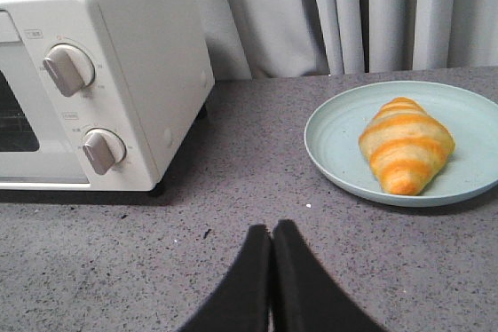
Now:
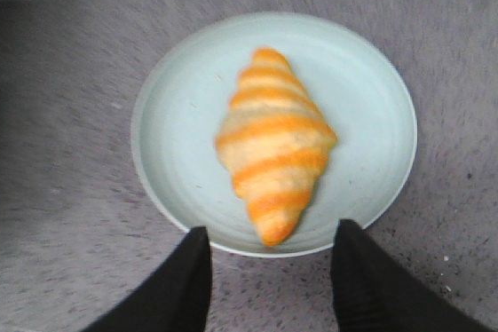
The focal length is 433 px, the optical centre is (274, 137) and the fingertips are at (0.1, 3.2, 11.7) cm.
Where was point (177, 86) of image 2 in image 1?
[334, 118]
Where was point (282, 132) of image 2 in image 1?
[410, 123]
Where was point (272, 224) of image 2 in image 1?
[398, 181]
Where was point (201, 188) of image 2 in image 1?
[345, 173]
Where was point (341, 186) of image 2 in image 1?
[457, 183]
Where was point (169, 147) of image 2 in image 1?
[325, 149]
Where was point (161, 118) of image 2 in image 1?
[320, 135]
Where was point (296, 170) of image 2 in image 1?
[419, 149]
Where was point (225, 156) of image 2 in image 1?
[366, 143]
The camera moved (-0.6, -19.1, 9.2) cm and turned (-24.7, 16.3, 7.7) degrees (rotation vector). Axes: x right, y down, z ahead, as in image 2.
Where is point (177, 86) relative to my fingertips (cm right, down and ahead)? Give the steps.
Same point in image 1: (334, 118)
Lens distortion: small
Corrected for the turn = (334, 118) rotated by (24.7, -16.3, -7.7) degrees = (190, -87)
Parallax in y = -87 − 86 = -173 px
Pixels from centre = -87 − 137 = -224 px
Depth = (focal length × move down − pixels from centre × move ahead) / parallax = (433 × (-19.1) − (-224) × 9.2) / (-173) = (-8270.3 − (-2060.8)) / (-173) = -6209.5 / (-173) = 35.9 cm
Right of the camera = (x − centre x) × depth / focal length = (177 − 274) × 35.9 / 433 = -8.0 cm
Down from the camera = (y − centre y) × depth / focal length = (86 − 137) × 35.9 / 433 = -4.2 cm
From the fingertips = (right, down, depth) − fingertips = (-8.0, -4.2, 35.9) − (0.1, 3.2, 11.7) = (-8.1, -7.4, 24.2) cm
Between the fingers? no
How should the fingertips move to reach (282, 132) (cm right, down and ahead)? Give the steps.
Same point in image 1: (410, 123)
Lens distortion: small
Corrected for the turn = (410, 123) rotated by (24.7, -16.3, -7.7) degrees = (273, -86)
Parallax in y = -86 − 132 = -218 px
Pixels from centre = -86 − 137 = -223 px
Depth = (focal length × move down − pixels from centre × move ahead) / parallax = (433 × (-19.1) − (-223) × 9.2) / (-218) = (-8270.3 − (-2051.6)) / (-218) = -6218.7 / (-218) = 28.5 cm
Right of the camera = (x − centre x) × depth / focal length = (282 − 274) × 28.5 / 433 = 0.5 cm
Down from the camera = (y − centre y) × depth / focal length = (132 − 137) × 28.5 / 433 = -0.3 cm
From the fingertips = (right, down, depth) − fingertips = (0.5, -0.3, 28.5) − (0.1, 3.2, 11.7) = (0.4, -3.5, 16.8) cm
Between the fingers? no
